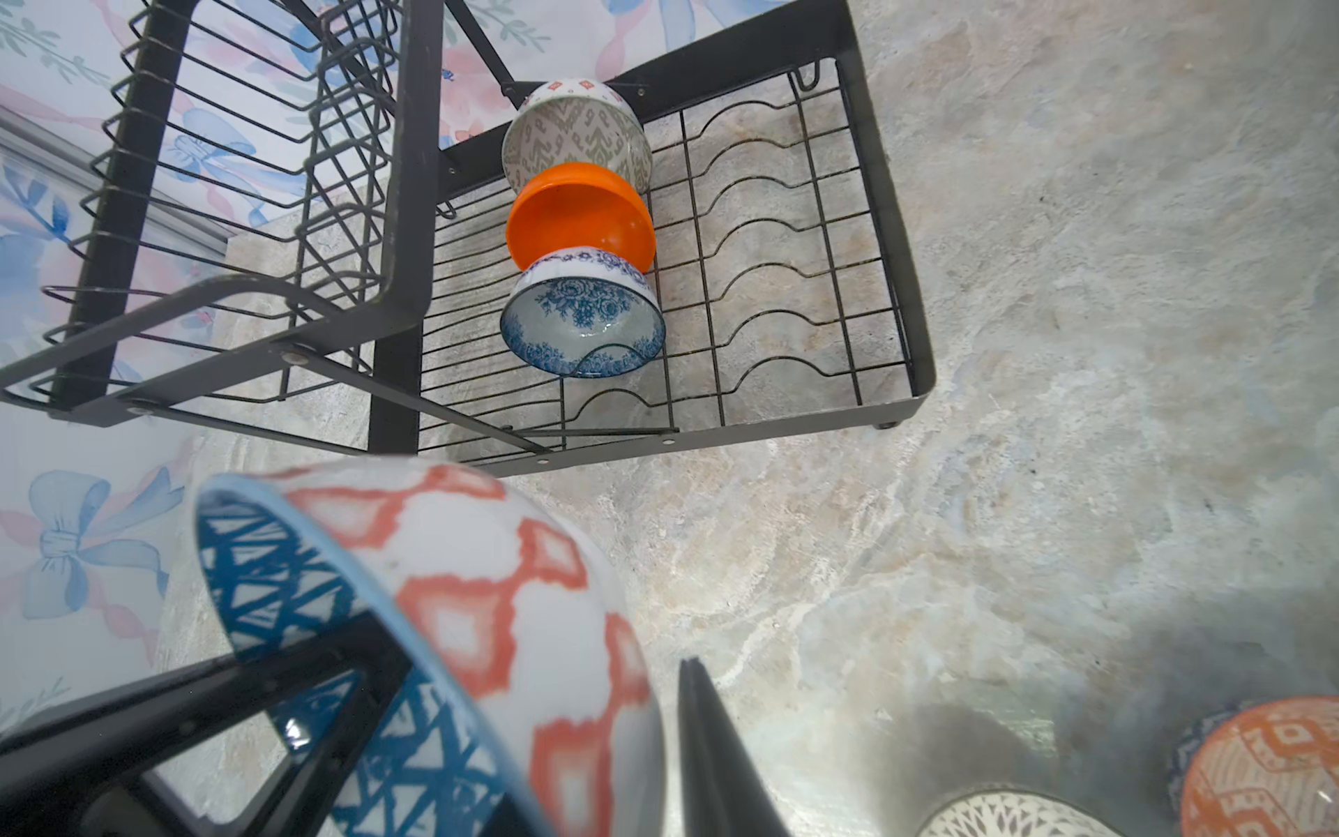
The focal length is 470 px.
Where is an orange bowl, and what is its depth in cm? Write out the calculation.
Position in the image: (581, 210)
Endpoints: (509, 215), (652, 218)
Apparent size = sqrt((652 - 509)**2 + (218 - 215)**2) = 143 px
Real size ~ 10.2 cm
Depth = focal length * real size / apparent size = 470 * 10.2 / 143 = 33.5 cm
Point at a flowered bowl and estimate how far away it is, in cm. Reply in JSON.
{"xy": [581, 317], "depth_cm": 38.3}
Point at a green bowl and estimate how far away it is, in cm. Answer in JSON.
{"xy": [574, 130], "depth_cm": 33.0}
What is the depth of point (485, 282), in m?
0.472
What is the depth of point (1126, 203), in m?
0.300
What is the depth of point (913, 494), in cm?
30.6
